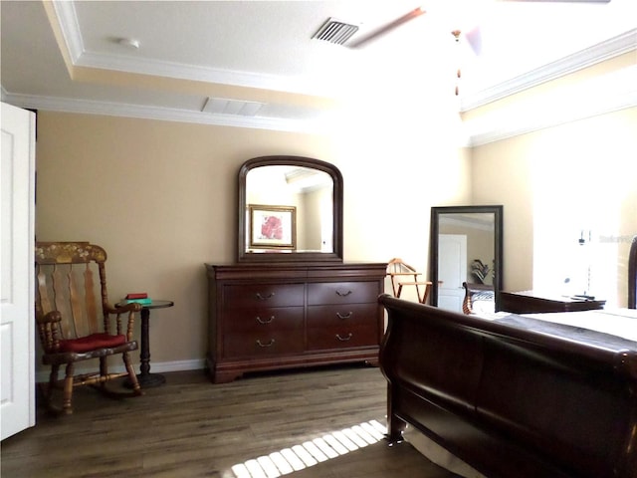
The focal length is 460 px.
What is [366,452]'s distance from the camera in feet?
8.73

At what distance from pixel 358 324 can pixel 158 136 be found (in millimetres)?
2540

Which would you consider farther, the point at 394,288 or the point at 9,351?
the point at 394,288

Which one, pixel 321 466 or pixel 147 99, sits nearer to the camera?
pixel 321 466

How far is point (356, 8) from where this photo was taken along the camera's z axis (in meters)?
2.86

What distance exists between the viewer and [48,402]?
3252 mm

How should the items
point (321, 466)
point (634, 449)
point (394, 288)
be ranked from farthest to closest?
point (394, 288), point (321, 466), point (634, 449)

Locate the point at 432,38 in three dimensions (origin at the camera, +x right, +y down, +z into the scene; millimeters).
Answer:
(811, -1428, 3285)

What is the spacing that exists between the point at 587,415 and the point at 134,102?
153 inches

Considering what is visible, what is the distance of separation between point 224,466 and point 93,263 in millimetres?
2291

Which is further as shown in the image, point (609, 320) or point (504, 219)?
point (504, 219)

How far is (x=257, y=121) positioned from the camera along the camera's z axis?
4.49m

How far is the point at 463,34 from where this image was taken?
100 inches

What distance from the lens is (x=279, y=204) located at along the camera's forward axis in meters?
4.53

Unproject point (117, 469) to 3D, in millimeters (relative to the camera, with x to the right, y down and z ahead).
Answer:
(-1062, 1220, 2443)

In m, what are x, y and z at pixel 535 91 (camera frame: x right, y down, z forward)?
(1.91, -1.30, 4.06)

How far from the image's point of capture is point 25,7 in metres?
2.38

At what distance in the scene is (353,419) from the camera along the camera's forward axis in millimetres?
3141

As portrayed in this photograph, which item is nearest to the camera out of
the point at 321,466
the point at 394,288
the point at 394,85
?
the point at 321,466

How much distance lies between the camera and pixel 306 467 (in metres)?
2.49

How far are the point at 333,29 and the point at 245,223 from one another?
6.53 ft

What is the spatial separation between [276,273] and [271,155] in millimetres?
1208

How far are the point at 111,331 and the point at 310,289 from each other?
1800mm
